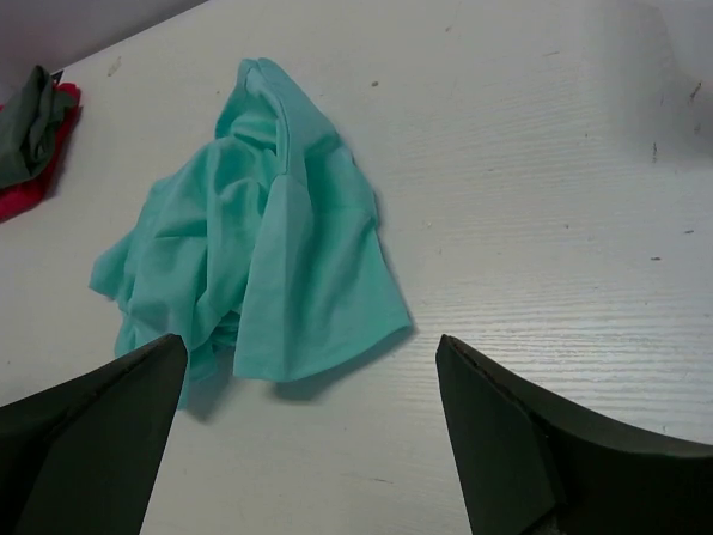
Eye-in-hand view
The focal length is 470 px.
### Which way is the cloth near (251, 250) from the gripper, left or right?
left

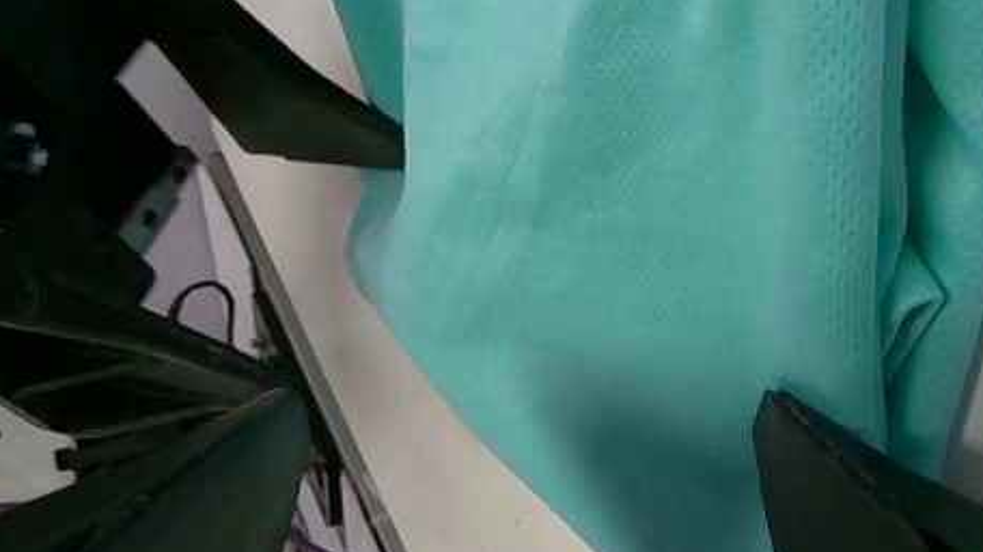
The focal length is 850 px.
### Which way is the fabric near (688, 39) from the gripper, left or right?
right

